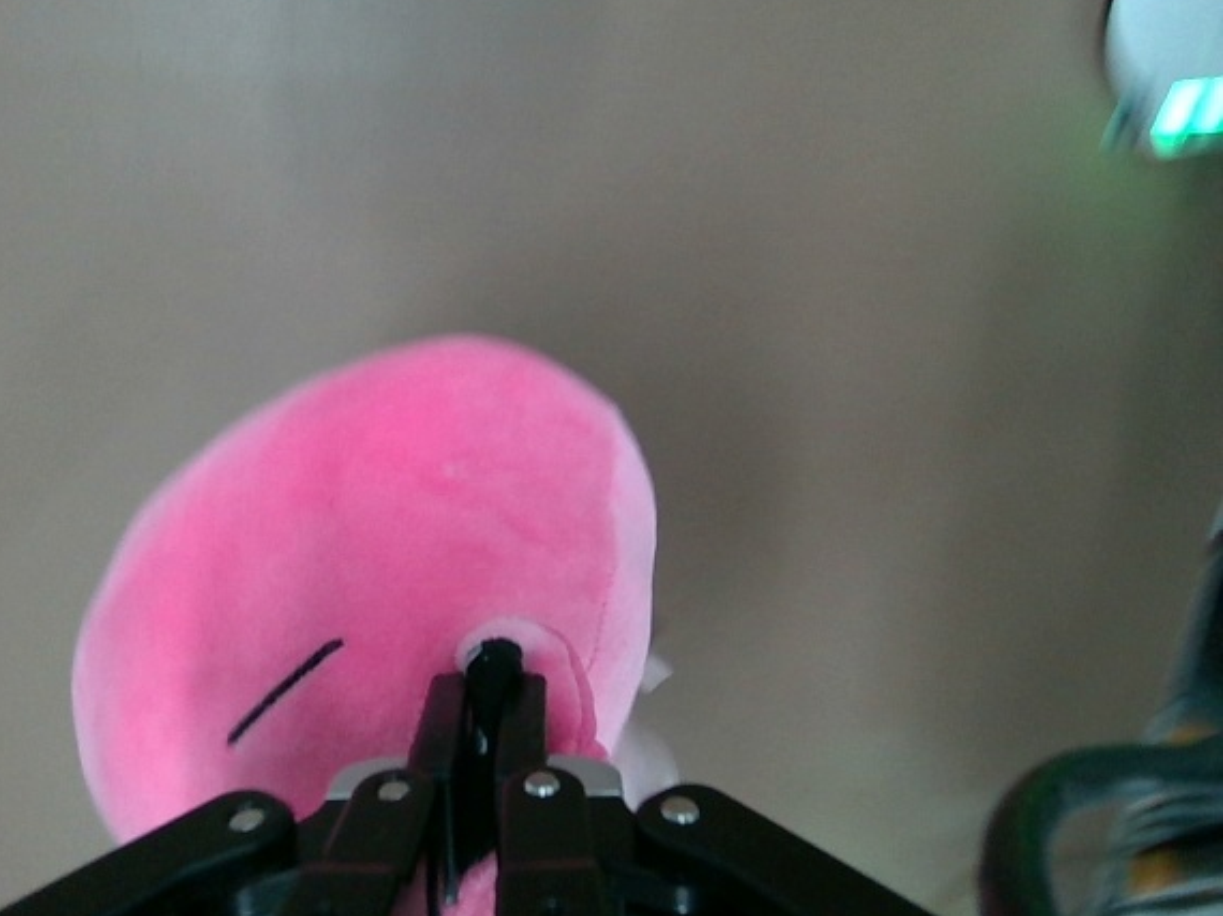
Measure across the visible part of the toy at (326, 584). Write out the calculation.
Actual span ≈ 13.8 cm
Endpoints: (83, 630), (652, 523)
Span in pixels = √((652 − 83)² + (630 − 523)²) = 579 px
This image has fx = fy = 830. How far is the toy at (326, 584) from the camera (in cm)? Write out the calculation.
Distance = focal length × actual span ÷ span in pixels = 830 × 13.8 ÷ 579 = 19.8 cm
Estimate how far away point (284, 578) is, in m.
0.188
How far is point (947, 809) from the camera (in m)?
0.788
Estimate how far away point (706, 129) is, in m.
0.553
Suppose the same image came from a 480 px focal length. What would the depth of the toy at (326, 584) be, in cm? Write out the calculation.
Distance = focal length × actual span ÷ span in pixels = 480 × 13.8 ÷ 579 = 11.4 cm
